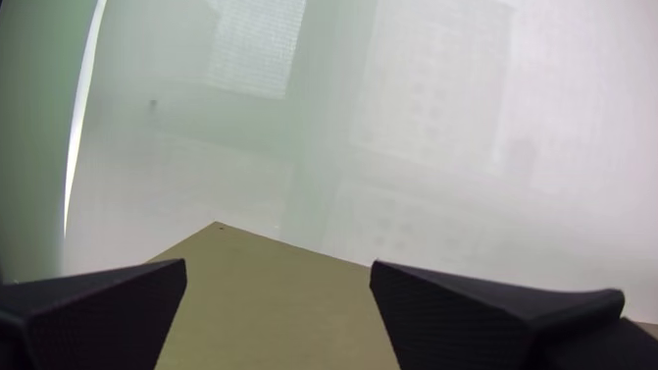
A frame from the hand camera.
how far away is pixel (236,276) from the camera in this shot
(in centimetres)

41.4 centimetres

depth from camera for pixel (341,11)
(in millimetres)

544 millimetres

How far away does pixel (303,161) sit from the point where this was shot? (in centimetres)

57.9 centimetres

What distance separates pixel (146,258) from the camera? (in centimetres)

62.5 centimetres

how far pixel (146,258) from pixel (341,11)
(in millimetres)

622 millimetres

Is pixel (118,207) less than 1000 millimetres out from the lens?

yes

